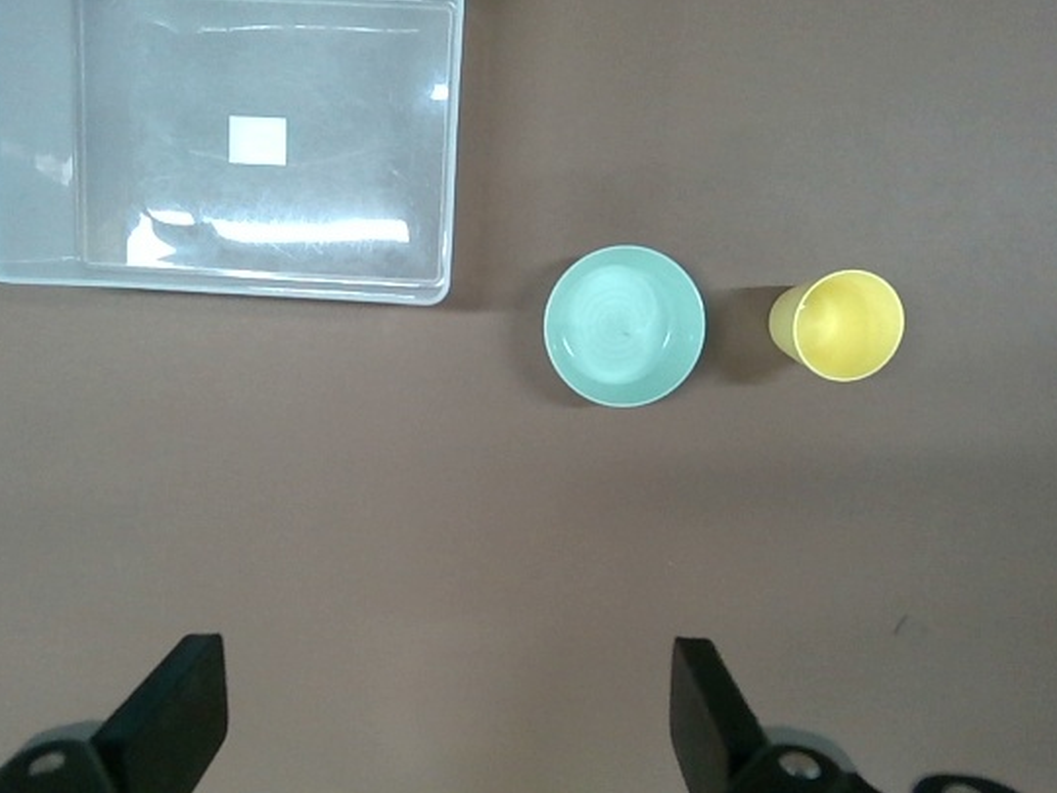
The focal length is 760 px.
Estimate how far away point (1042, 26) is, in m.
0.569
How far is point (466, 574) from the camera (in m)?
0.637
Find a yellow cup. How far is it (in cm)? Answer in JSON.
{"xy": [834, 324], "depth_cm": 59.5}
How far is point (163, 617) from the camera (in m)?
0.646
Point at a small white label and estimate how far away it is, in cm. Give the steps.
Position in the image: (257, 138)
Opposite edges: (229, 140), (286, 140)
Size in the image = 286 - 229 = 57 px
True size ≈ 4.5 cm
Depth = focal length · true size / size in the image = 760 · 4.5 / 57 = 60.0 cm
